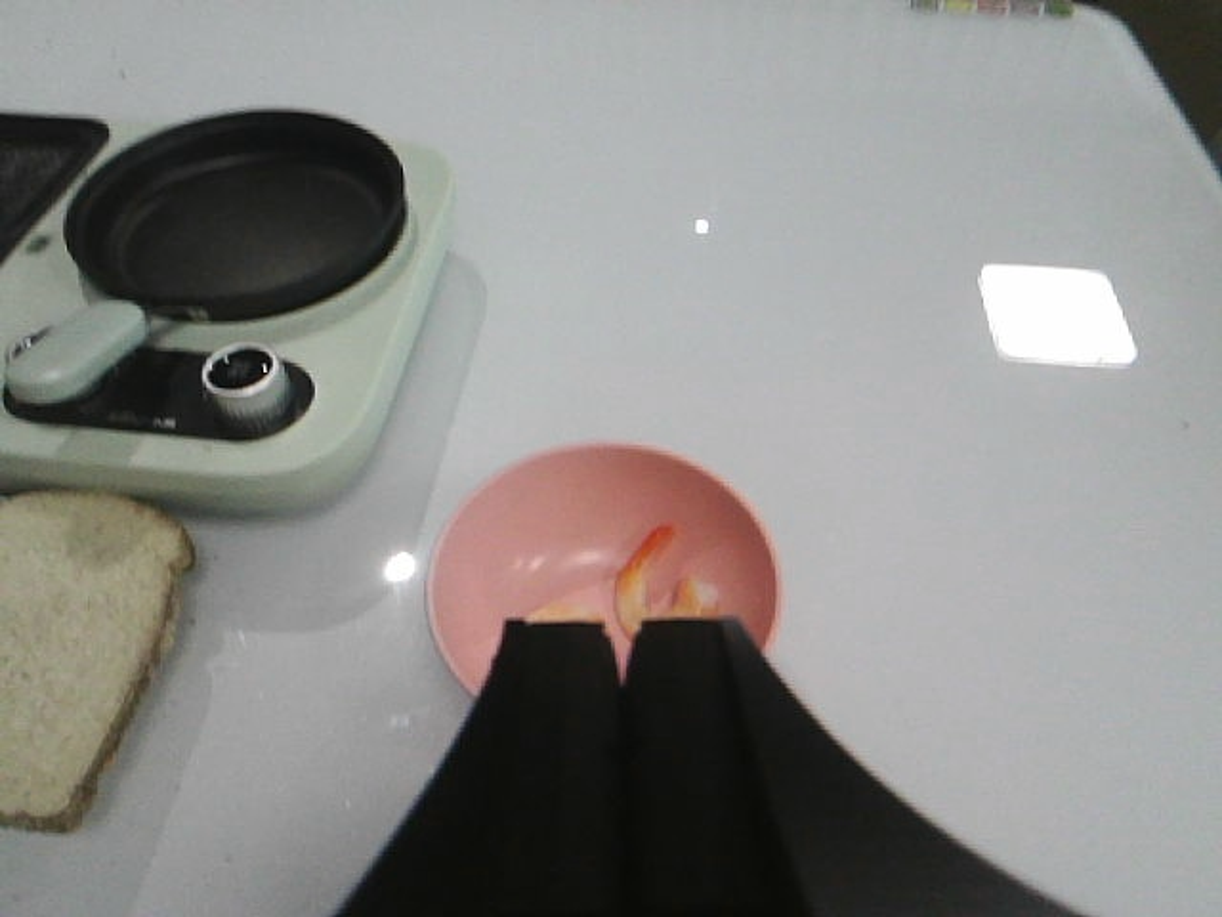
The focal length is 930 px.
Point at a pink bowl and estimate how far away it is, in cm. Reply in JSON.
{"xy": [545, 535], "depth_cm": 39.3}
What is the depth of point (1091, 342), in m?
0.508
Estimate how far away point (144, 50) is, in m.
0.713
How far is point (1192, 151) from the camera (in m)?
0.634
